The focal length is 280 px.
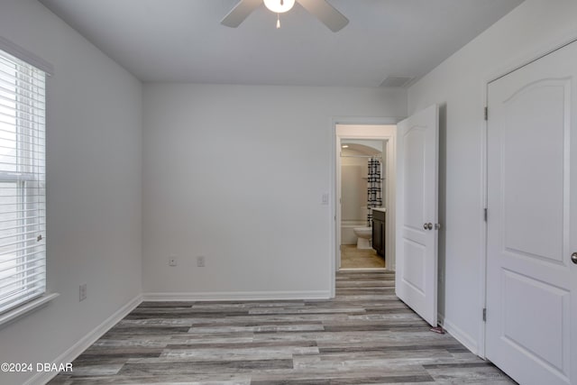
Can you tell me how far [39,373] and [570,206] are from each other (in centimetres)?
325

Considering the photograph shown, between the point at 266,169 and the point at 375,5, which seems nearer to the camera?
the point at 375,5

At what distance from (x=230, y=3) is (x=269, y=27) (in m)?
0.37

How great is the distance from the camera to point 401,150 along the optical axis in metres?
3.10

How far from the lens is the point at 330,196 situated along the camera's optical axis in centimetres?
324

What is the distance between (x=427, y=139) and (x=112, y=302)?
130 inches

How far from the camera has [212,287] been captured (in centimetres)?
319

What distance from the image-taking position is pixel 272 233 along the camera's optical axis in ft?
10.6

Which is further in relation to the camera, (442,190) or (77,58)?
(442,190)

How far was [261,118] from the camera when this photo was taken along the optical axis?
3.20m

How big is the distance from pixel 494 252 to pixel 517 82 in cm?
115

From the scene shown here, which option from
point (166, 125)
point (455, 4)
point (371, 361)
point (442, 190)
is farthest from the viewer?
point (166, 125)

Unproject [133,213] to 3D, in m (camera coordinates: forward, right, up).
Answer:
(2.96, -1.65, -0.22)

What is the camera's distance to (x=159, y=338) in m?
2.36

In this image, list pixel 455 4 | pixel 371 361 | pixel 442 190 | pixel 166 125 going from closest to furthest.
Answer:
pixel 455 4
pixel 371 361
pixel 442 190
pixel 166 125

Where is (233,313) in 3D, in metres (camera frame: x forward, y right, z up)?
(2.85, -0.56, -1.23)

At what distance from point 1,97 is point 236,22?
1.38 m

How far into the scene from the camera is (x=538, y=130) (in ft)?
5.38

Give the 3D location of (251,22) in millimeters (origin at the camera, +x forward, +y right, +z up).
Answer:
(1973, -259, 1200)

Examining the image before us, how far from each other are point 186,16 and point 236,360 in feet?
8.06

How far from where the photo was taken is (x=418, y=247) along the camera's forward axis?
277 cm

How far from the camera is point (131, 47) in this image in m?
2.33

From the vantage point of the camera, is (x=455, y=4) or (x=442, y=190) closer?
(x=455, y=4)
